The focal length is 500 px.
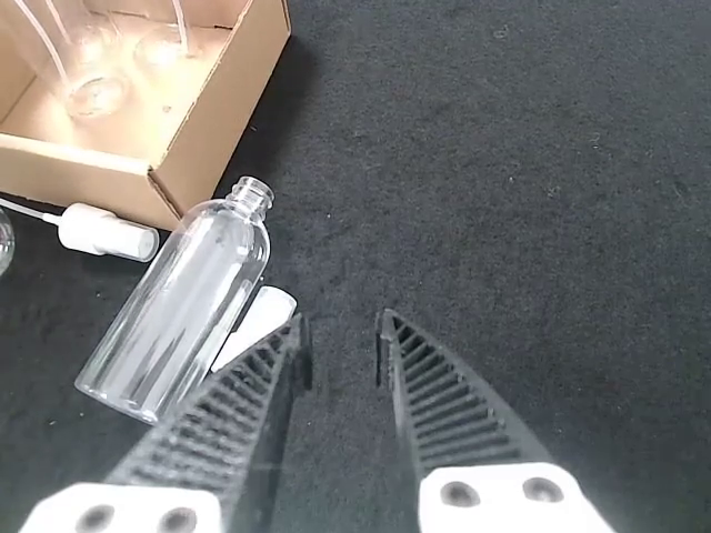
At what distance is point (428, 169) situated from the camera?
0.783ft

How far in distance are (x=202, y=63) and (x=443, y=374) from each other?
9.22 inches

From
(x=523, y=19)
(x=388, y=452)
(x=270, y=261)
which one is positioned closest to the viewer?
(x=388, y=452)

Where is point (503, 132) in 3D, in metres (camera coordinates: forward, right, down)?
(0.243, 0.075, -0.061)

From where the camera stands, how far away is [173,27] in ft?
0.93

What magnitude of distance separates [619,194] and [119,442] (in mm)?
232

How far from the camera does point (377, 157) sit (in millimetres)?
245

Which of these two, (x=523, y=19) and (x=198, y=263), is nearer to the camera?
(x=198, y=263)

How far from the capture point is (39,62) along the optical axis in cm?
27.6

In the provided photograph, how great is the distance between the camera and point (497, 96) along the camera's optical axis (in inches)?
9.99

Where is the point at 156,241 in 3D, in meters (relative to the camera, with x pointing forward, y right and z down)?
(0.230, -0.088, -0.009)

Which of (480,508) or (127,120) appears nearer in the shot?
(480,508)

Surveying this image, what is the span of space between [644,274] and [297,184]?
156mm

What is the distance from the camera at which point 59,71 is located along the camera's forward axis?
10.93 inches

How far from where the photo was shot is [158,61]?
0.28 meters

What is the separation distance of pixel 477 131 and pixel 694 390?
0.464 ft

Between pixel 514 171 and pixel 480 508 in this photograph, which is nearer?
pixel 480 508

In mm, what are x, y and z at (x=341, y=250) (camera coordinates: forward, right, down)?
(224, -3, -4)

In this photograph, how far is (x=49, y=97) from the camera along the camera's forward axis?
27.3 centimetres

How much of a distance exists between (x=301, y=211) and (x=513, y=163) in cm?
10.1

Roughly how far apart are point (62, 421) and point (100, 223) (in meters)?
0.08

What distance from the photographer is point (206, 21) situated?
279 mm

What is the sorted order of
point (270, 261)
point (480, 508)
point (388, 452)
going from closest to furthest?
point (480, 508) < point (388, 452) < point (270, 261)
